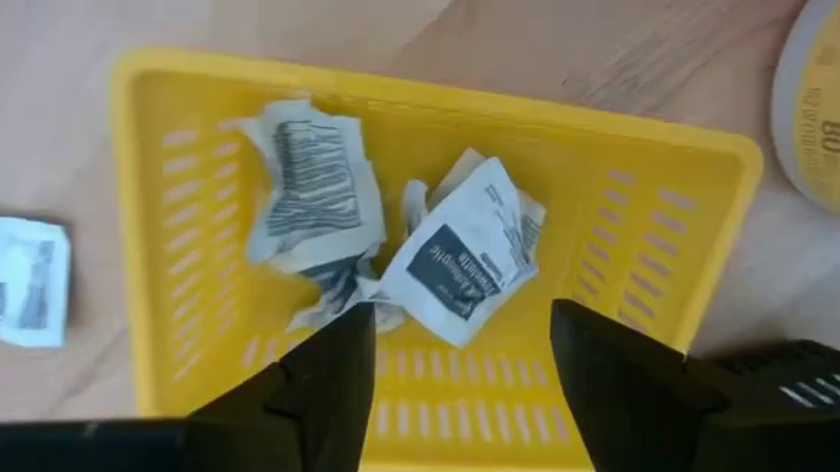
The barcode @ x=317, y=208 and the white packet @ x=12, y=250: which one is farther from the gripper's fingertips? the white packet
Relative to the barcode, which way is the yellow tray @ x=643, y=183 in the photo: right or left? right
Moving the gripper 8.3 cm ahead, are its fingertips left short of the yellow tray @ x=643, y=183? no
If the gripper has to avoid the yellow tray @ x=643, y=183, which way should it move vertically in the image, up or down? down
